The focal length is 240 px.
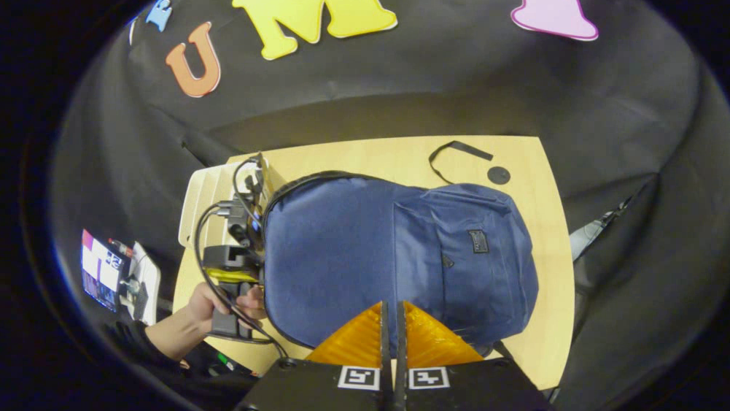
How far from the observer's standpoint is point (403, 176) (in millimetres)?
551

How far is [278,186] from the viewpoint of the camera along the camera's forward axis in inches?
18.61

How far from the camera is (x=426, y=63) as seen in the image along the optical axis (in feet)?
1.240

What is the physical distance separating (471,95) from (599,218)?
825 mm

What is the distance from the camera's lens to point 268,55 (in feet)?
1.415

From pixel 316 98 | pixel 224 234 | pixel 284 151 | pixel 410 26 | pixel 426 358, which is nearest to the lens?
pixel 426 358

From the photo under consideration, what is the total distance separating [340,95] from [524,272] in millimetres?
572

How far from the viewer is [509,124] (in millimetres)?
473

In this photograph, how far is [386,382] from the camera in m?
0.061

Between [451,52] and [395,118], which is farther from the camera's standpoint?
[395,118]

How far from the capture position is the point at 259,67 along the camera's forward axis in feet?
1.539

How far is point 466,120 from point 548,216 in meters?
0.319

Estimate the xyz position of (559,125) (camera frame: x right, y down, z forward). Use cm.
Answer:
(46.0, -22.2, 39.3)

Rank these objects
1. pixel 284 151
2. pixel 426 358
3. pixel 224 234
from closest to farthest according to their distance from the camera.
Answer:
1. pixel 426 358
2. pixel 224 234
3. pixel 284 151

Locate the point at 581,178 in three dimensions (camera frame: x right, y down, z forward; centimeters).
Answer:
(65.8, -9.5, 49.3)

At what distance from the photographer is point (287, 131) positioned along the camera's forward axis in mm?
677

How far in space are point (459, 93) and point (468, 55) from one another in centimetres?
11.0

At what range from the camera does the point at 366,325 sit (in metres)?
0.110

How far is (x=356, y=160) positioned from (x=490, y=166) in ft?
1.128

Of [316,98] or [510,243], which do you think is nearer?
[510,243]

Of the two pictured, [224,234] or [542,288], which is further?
[224,234]

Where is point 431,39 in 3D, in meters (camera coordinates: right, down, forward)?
(0.109, -0.353, 0.323)

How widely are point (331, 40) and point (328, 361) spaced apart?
0.556 m
